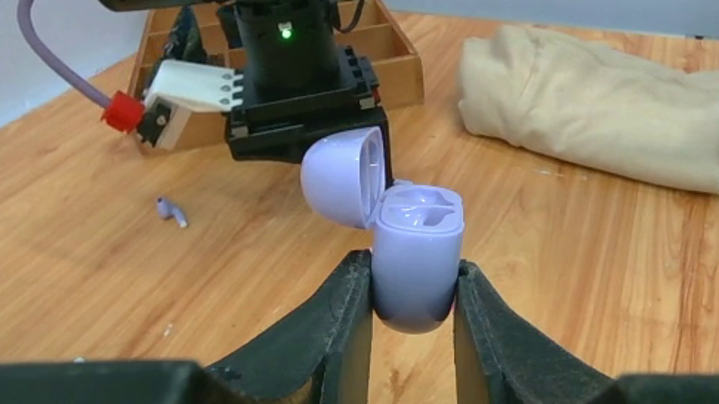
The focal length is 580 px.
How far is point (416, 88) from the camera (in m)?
0.543
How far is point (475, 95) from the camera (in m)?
0.481
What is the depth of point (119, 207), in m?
0.455
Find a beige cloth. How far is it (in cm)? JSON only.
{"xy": [576, 101], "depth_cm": 46.5}
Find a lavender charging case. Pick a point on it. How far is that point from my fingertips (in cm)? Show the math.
Where the fingertips would meet: at (413, 268), depth ≈ 14.9 cm
Lavender charging case: at (414, 219), depth ≈ 12.9 cm
Ahead = object depth - fingertip depth = 12.9 - 14.9 = -2.0 cm
Right of the fingertips ≈ 0.1 cm
Down from the fingertips ≈ -1.3 cm
Total distance = √(ahead² + right² + down²) = √((-2.0)² + 0.1² + (-1.3)²) = 2.4 cm
